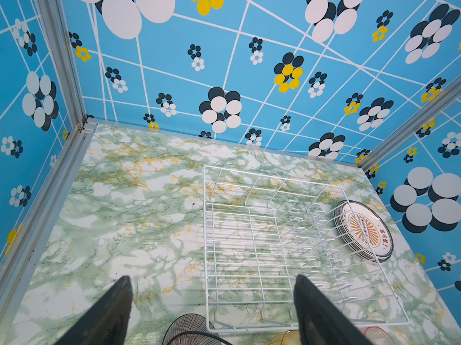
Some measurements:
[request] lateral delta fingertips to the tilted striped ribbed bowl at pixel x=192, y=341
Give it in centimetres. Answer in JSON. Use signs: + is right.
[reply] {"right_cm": -3.5}
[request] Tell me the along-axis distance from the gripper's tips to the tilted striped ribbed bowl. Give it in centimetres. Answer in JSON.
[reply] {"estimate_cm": 14.6}
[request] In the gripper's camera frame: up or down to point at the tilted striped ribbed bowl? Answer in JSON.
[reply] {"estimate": "down"}
